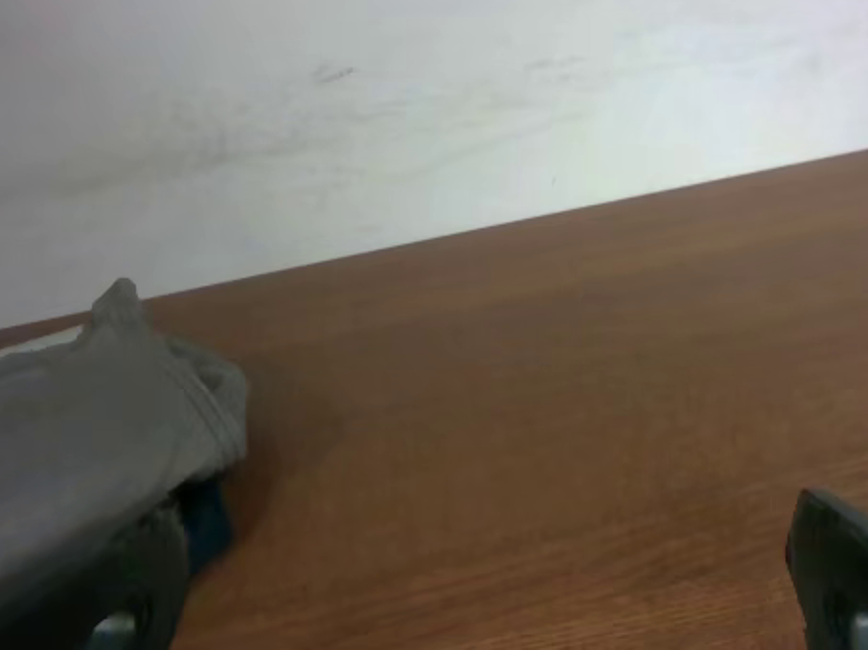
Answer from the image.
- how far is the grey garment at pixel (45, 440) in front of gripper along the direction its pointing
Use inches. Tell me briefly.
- 7 in ahead.
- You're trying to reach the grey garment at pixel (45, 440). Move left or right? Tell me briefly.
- Left.
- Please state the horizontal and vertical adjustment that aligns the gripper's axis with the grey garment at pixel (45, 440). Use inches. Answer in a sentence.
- Shift 8 in left and 5 in down.
